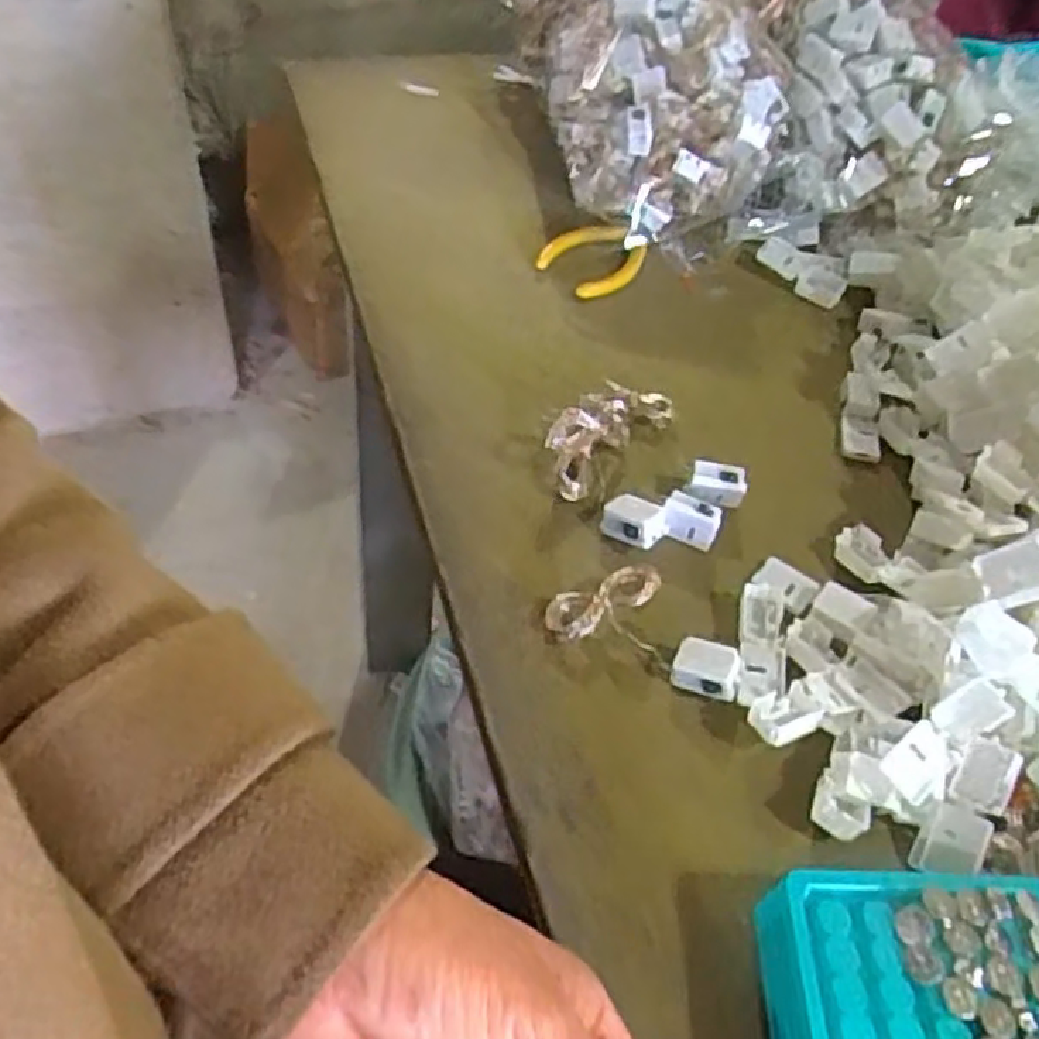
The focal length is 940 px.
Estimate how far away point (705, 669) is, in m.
0.379
